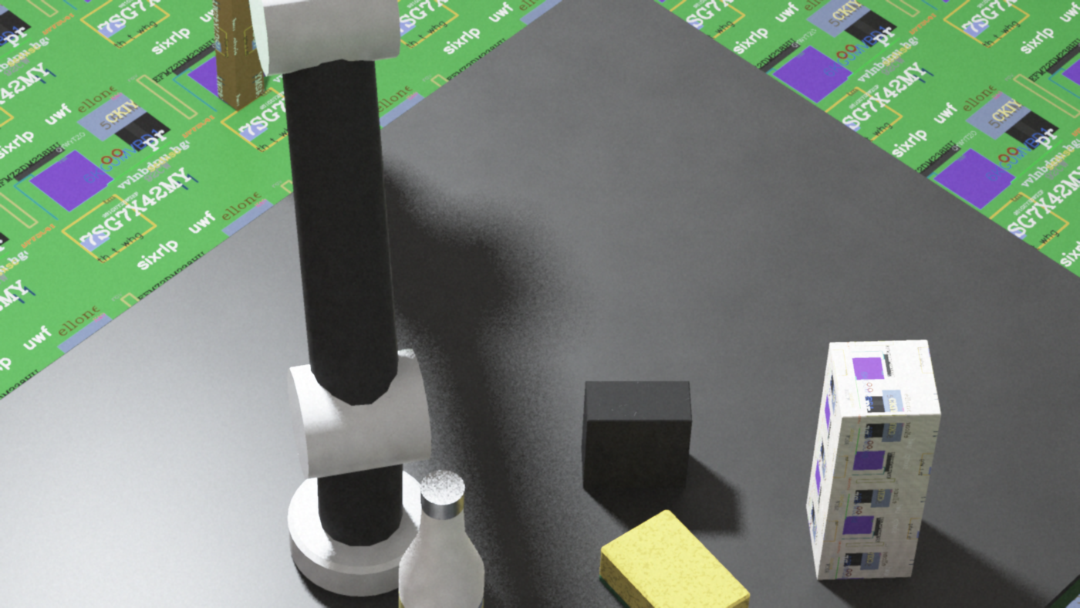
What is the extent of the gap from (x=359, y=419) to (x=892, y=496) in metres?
0.40

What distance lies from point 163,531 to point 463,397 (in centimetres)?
26.5

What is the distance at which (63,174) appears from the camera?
13.252ft

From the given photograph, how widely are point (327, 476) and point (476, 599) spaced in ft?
0.55

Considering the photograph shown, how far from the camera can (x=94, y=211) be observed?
13.124 ft

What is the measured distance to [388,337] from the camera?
7.679 feet

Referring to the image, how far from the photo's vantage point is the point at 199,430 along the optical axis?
257.1 cm

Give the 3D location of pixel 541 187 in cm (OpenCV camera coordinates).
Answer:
(0.2, -9.7, 275.7)

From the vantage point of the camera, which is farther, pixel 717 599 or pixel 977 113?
pixel 977 113

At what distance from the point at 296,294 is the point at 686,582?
0.44 meters

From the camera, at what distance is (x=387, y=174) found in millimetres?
2762

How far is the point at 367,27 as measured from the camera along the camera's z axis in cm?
219.9

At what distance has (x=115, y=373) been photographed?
260.7cm

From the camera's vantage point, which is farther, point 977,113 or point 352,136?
point 977,113

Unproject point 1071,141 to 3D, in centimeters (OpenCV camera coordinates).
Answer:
(66.5, -20.3, 412.9)

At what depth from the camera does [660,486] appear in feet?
8.35
